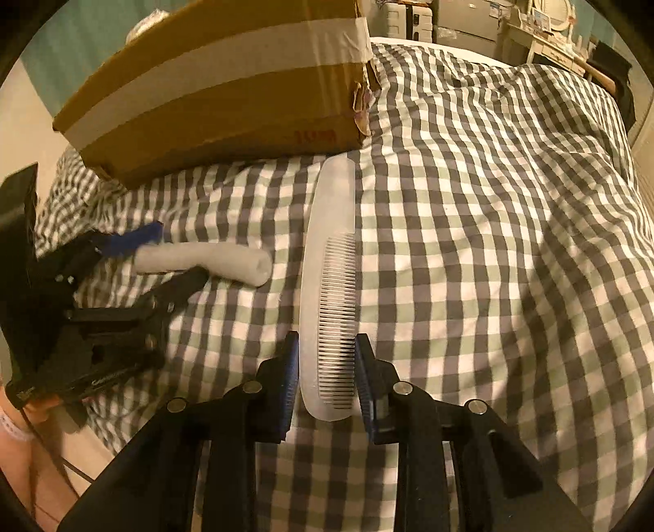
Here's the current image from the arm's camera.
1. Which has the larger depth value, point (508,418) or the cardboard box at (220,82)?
The cardboard box at (220,82).
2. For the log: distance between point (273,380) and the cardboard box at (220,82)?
16.3 centimeters.
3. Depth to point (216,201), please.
16.6 centimeters.
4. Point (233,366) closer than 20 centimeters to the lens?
Yes.
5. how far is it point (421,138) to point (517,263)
12.3 centimeters.
